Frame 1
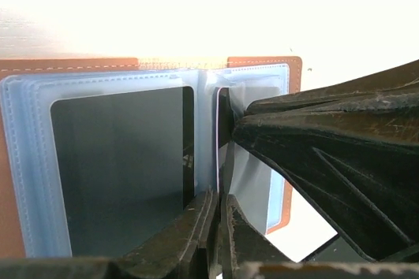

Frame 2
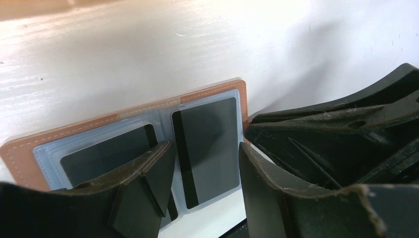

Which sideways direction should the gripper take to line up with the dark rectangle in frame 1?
left
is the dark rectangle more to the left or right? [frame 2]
left
